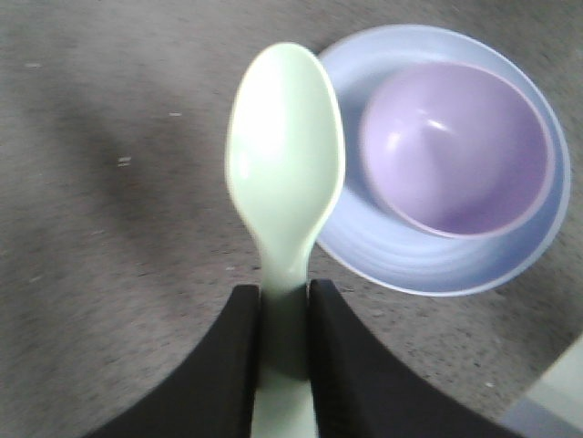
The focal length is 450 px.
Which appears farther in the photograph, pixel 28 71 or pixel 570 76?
pixel 570 76

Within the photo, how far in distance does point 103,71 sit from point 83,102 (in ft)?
0.105

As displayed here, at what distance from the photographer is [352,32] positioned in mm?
399

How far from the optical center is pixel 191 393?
6.9cm

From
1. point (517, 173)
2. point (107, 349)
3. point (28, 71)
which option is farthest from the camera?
point (28, 71)

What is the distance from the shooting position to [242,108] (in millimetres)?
145

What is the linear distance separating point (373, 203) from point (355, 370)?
0.262 metres

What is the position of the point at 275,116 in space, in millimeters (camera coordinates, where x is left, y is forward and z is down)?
(2, 147, -28)

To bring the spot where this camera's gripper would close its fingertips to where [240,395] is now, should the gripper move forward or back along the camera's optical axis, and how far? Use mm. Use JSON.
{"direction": "back", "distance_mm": 51}

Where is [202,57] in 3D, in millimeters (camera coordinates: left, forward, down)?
(67, 384, -122)

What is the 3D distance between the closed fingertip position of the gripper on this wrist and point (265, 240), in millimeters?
20

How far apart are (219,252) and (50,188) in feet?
0.454

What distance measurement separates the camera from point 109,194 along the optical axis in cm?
34.4

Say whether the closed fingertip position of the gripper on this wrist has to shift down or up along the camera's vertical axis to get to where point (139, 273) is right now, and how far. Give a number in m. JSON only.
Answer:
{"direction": "down", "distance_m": 0.023}

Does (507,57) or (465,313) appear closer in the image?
(465,313)

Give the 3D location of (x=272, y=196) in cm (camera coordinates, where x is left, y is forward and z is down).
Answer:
(0.3, 13.6, -0.1)

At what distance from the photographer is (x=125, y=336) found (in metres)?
0.313

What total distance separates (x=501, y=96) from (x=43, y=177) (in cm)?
35.4

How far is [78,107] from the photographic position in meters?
0.365

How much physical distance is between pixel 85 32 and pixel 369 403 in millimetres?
408

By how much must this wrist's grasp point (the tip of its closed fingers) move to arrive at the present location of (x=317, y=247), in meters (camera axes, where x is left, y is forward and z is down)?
(-0.027, 0.213, 0.006)

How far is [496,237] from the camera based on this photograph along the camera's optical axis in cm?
32.9

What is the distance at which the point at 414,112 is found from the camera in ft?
1.170

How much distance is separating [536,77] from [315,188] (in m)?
0.350

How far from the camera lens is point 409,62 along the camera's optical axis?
0.380 meters

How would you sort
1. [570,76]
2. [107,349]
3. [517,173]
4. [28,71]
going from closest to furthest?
[107,349]
[517,173]
[28,71]
[570,76]

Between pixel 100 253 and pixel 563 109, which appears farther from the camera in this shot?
pixel 563 109
